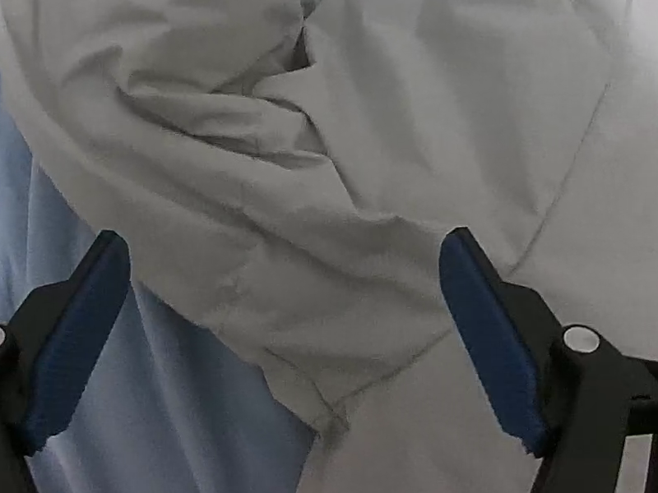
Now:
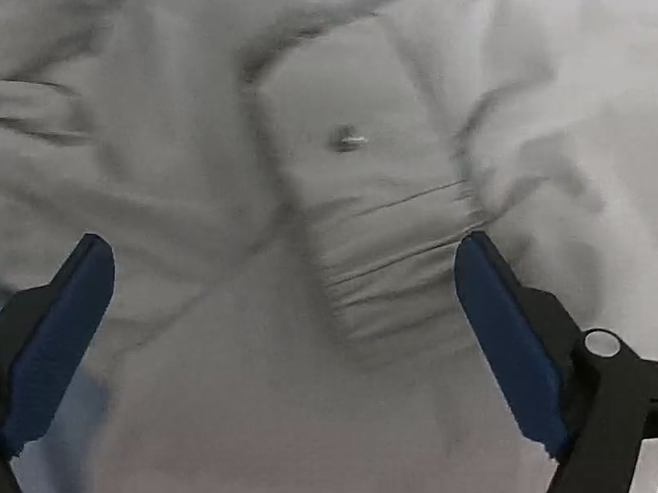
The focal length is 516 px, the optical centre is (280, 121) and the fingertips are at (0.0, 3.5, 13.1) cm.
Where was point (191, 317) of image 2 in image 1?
[434, 353]
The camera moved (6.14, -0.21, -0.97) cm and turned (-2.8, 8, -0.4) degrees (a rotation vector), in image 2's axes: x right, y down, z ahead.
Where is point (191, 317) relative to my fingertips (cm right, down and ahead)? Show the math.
In image 1: (434, 353)
Lens distortion: too large to triangulate
Depth by eye ≈ 17.8 cm
Right of the camera ≈ -3.3 cm
Down from the camera ≈ 7.2 cm
Offset = (right, down, depth) - fingertips = (-3.3, 7.2, 17.8) - (0.0, 3.5, 13.1) = (-3.3, 3.7, 4.7) cm
Between the fingers? no
